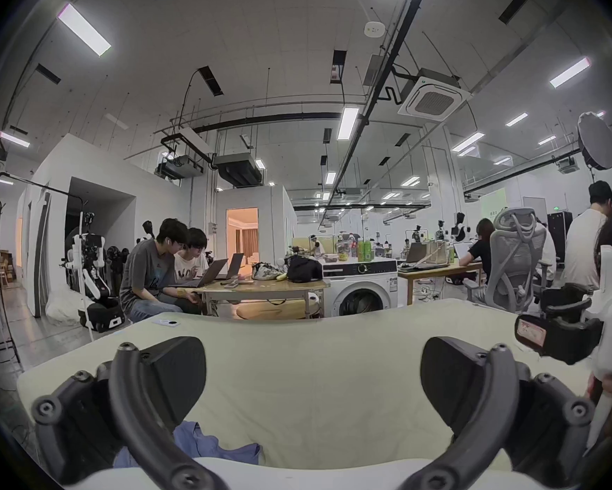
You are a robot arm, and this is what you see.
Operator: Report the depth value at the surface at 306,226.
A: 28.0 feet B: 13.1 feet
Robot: A: 28.0 feet
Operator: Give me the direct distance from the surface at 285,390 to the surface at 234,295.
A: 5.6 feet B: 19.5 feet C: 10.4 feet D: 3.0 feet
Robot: D: 3.0 feet
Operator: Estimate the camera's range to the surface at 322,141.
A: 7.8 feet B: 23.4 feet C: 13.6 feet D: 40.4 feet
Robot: B: 23.4 feet
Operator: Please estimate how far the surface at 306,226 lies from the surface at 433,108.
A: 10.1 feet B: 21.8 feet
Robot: B: 21.8 feet
